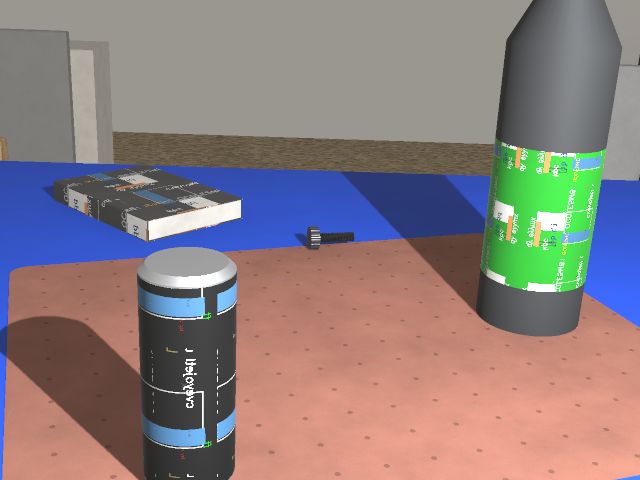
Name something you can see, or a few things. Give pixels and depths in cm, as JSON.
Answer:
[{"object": "can", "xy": [187, 363], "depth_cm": 43.7}]

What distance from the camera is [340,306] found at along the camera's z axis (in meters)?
0.729

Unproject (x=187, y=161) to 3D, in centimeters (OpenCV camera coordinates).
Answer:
(-73.0, -43.2, 458.3)

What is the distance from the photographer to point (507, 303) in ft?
2.258

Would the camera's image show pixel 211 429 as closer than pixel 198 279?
No

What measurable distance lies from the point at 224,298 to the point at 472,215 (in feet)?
2.013

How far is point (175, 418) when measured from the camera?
0.448 metres

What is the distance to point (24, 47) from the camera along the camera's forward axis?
2.875 meters

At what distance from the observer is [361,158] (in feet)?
15.815

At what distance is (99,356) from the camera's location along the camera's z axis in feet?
2.043

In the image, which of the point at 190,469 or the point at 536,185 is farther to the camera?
the point at 536,185

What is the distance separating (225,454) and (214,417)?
2.9 centimetres

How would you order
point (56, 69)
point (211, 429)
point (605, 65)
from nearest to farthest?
point (211, 429) < point (605, 65) < point (56, 69)

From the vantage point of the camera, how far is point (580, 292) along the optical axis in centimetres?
69.3

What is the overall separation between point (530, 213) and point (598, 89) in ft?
0.350

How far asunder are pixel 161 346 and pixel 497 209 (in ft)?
1.125

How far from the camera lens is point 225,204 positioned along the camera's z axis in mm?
930

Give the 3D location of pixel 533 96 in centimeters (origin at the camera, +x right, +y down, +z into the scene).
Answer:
(16.2, -10.9, 63.2)
